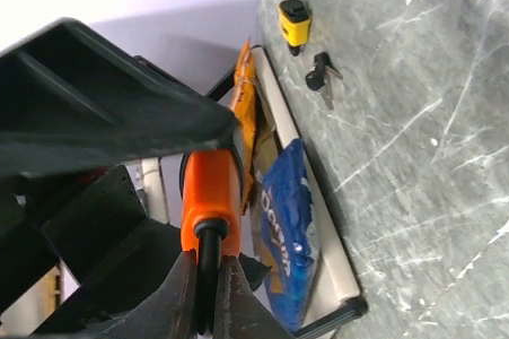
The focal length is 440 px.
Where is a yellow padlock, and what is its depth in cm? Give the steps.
Position in the image: (294, 19)
Edges: (281, 29), (311, 23)
Size in pixels = √((311 - 281)² + (29 - 23)²) = 31 px
Actual size ≈ 3.7 cm
Depth = focal length · actual size / size in pixels = 440 · 3.7 / 31 = 52.5 cm
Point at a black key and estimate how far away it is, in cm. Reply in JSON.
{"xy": [322, 75], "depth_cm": 50.5}
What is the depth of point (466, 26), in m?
0.268
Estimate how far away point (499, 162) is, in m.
0.262
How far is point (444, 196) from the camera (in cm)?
32.4
